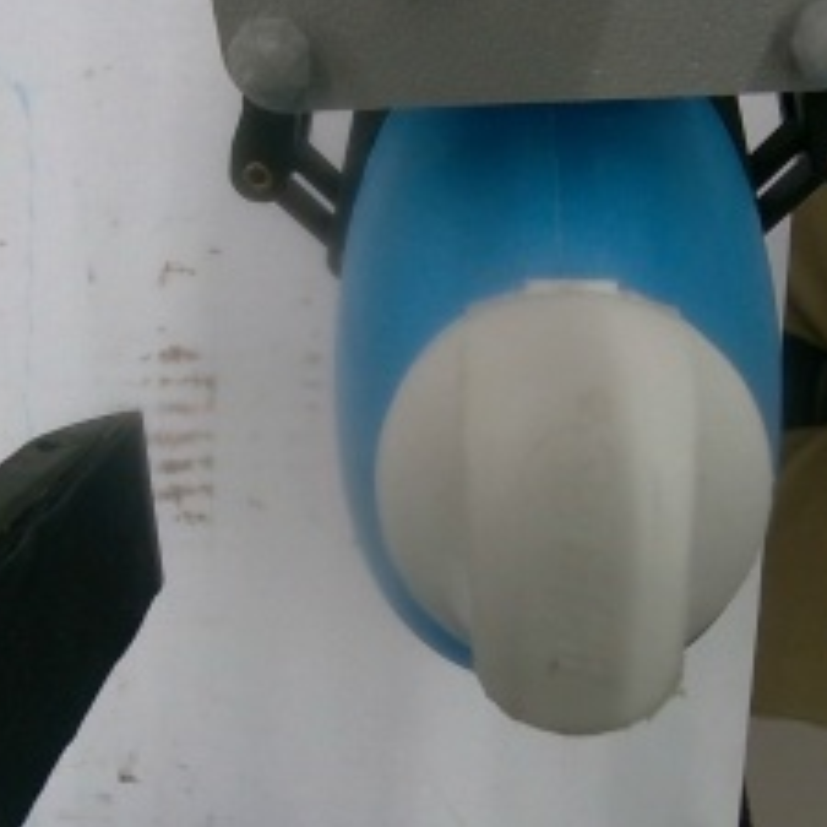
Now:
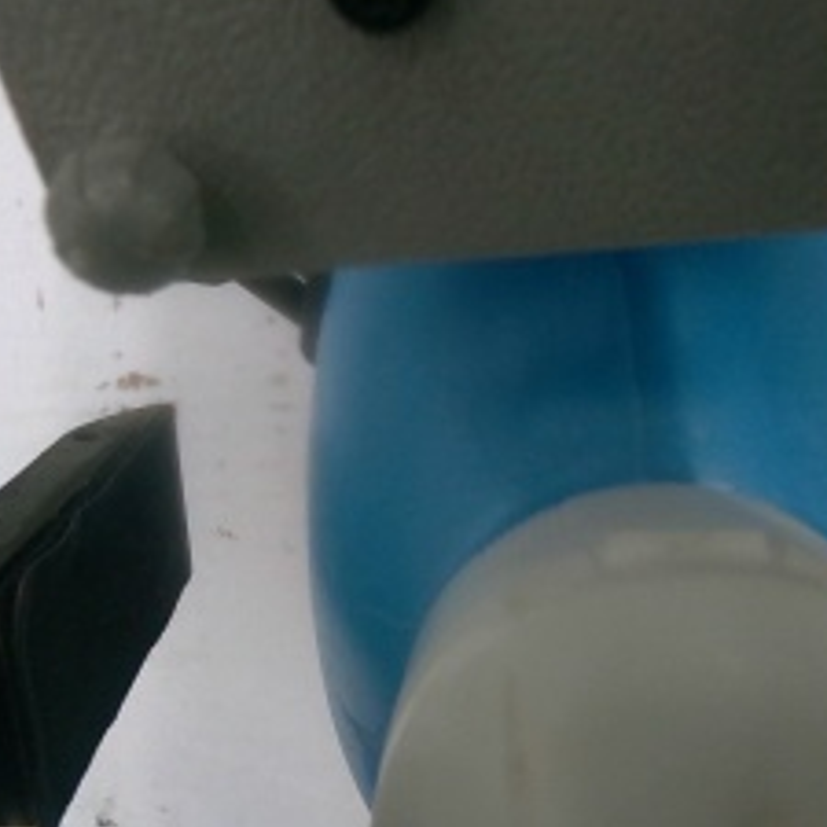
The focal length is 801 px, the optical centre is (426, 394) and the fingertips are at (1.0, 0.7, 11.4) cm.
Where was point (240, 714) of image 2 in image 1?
[257, 680]
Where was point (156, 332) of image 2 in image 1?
[199, 309]
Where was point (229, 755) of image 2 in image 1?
[245, 718]
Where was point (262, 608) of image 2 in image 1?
[285, 577]
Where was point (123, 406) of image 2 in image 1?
[163, 378]
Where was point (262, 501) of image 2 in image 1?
[291, 473]
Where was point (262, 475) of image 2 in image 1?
[292, 448]
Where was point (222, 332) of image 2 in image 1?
[262, 311]
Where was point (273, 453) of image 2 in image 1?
[304, 427]
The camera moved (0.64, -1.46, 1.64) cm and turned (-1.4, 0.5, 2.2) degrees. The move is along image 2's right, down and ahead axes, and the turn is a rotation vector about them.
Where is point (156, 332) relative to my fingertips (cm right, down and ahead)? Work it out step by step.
In image 1: (199, 309)
Lens distortion: small
With the camera's turn undone = (199, 309) rotated by (1.4, -0.5, -2.2) degrees = (187, 298)
Disparity in y = 298 - 332 = -34 px
Pixels from centre = 298 - 394 = -96 px
Depth = (focal length · move down - pixels from centre · move ahead) / disparity = (801 · (-1.46) - (-96) · 1.64) / (-34) = (-1169.46 - (-157.44)) / (-34) = -1012.02 / (-34) = 29.8 cm
Right of the camera = (x - centre x) · depth / focal length = (156 - 426) · 29.8 / 801 = -10.0 cm
Down from the camera = (y - centre y) · depth / focal length = (332 - 394) · 29.8 / 801 = -2.3 cm
Offset = (right, down, depth) - fingertips = (-10.0, -2.3, 29.8) - (1.0, 0.7, 11.4) = (-11.0, -3.0, 18.4) cm
If I closed now, would that point be between the fingertips? no
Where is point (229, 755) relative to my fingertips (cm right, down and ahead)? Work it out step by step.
In image 1: (245, 718)
Lens distortion: small
With the camera's turn undone = (245, 718) rotated by (1.4, -0.5, -2.2) degrees = (252, 703)
Disparity in y = 703 - 755 = -52 px
Pixels from centre = 703 - 394 = 309 px
Depth = (focal length · move down - pixels from centre · move ahead) / disparity = (801 · (-1.46) - 309 · 1.64) / (-52) = (-1169.46 - 506.76) / (-52) = -1676.22 / (-52) = 32.2 cm
Right of the camera = (x - centre x) · depth / focal length = (229 - 426) · 32.2 / 801 = -7.9 cm
Down from the camera = (y - centre y) · depth / focal length = (755 - 394) · 32.2 / 801 = 14.5 cm
Offset = (right, down, depth) - fingertips = (-7.9, 14.5, 32.2) - (1.0, 0.7, 11.4) = (-8.9, 13.8, 20.8) cm
If I closed now, would that point be between the fingertips? no
